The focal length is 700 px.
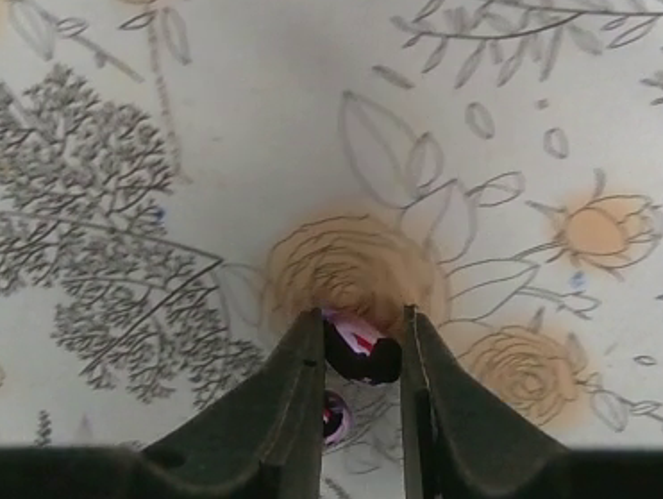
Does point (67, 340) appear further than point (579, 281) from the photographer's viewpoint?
Yes

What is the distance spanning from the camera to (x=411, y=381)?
4.18 inches

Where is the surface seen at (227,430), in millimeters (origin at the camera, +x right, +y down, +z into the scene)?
(-13, 22, 87)

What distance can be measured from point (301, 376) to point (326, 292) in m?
0.048

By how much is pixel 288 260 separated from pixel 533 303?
0.053 m

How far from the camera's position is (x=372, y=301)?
15.3cm

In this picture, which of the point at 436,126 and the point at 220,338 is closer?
the point at 436,126

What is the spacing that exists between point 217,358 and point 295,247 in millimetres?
34

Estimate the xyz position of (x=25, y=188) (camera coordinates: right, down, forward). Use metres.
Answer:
(-0.065, -0.013, 0.154)

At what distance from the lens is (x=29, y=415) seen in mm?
177

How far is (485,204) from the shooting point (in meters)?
0.141

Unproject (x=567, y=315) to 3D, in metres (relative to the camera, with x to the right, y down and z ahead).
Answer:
(0.051, 0.014, 0.148)

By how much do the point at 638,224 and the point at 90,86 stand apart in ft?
0.374

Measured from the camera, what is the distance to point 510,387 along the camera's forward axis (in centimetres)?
15.6

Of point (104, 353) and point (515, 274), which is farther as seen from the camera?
point (104, 353)

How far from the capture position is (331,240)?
0.488ft

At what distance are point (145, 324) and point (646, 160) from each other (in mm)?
113

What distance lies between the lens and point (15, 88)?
0.477ft

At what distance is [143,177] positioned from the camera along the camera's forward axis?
0.489 feet

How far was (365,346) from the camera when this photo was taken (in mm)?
143

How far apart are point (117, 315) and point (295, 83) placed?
0.068m
